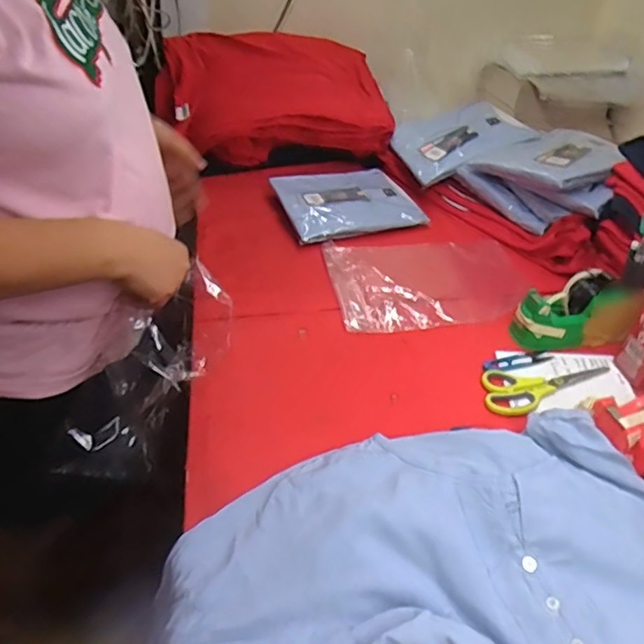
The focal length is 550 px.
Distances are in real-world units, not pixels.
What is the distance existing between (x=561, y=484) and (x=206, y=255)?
0.645 m

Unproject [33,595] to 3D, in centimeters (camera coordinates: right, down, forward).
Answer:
(-63.4, 60.1, 120.5)

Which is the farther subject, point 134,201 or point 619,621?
point 134,201

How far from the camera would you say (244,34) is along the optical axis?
135.7 centimetres

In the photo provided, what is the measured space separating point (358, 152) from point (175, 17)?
0.532 metres

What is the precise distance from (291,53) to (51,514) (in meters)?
1.126

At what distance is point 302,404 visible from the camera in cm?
68.2

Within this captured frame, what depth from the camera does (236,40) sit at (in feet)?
4.311

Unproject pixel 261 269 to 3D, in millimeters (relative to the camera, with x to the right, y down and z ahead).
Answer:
(-101, -87, 913)

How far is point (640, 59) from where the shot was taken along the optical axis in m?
1.345

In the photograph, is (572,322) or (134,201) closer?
(134,201)

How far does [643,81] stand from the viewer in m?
1.348

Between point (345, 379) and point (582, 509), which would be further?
point (345, 379)

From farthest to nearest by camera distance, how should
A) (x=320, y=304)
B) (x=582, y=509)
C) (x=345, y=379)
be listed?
(x=320, y=304) > (x=345, y=379) > (x=582, y=509)

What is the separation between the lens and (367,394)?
2.306ft

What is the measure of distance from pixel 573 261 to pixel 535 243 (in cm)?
6.7

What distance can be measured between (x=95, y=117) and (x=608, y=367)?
0.702m

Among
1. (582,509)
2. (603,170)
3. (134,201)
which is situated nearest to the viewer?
(582,509)

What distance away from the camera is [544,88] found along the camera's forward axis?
51.02 inches

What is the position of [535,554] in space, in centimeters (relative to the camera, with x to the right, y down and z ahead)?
(19.3, 20.9, 49.3)

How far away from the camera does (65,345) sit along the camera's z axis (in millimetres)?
671

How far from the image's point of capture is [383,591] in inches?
18.86

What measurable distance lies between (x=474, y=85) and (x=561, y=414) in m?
1.216
